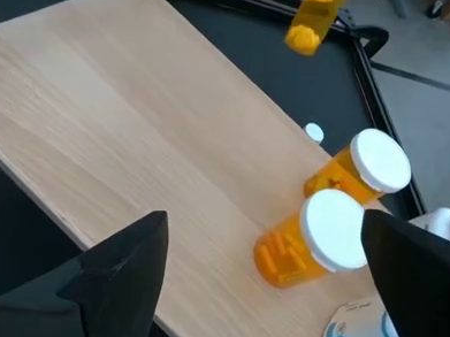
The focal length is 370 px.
In this gripper-camera shot, is the white cap seen at column 333, row 214 positioned within 0.07 m of the fingertips, measured point to point? Answer yes or no.
no
Which sideways direction should the gripper take to stay clear of the small orange bottle seen at column 310, row 249?
left
